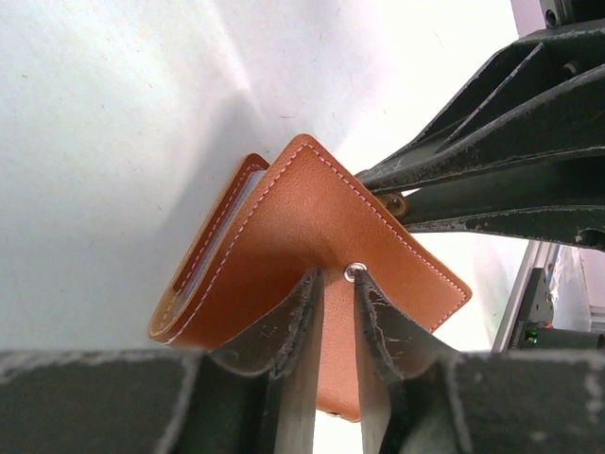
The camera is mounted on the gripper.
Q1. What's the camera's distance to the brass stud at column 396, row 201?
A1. 155 millimeters.

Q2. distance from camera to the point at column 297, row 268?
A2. 142 millimeters.

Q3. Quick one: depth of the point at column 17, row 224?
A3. 107 millimeters.

